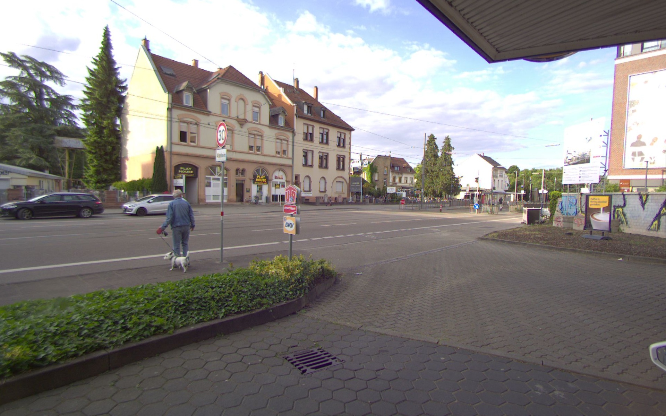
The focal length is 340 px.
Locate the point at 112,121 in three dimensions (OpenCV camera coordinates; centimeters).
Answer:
(-2526, -971, 3876)

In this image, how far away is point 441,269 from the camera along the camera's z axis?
25.7 feet

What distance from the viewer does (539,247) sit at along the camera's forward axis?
1078 centimetres

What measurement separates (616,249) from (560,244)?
138 centimetres

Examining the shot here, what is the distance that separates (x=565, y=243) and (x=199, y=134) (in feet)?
109

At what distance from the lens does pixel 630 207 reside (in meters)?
15.5

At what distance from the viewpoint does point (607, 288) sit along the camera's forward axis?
592 centimetres

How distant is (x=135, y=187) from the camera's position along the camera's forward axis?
33.6 meters

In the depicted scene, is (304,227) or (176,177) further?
(176,177)

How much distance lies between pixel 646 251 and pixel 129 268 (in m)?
12.4

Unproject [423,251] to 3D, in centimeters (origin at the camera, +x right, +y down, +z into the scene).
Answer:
(271, 124, 1061)

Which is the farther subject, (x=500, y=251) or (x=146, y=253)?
(x=500, y=251)

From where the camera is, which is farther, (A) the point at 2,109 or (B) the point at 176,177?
(A) the point at 2,109

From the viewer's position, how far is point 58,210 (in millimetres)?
20231

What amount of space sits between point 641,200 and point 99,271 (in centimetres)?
1988

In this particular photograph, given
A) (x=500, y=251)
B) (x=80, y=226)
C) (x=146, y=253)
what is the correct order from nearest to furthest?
(x=146, y=253), (x=500, y=251), (x=80, y=226)

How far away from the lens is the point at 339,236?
13951 millimetres

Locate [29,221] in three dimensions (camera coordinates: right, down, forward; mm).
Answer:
(-14688, 501, 16397)

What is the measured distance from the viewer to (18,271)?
23.4 feet

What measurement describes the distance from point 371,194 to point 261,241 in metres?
50.4

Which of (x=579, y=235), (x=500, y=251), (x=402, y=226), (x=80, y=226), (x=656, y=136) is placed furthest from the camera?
(x=656, y=136)

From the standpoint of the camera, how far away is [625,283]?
622 centimetres

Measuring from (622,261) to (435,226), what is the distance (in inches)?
445
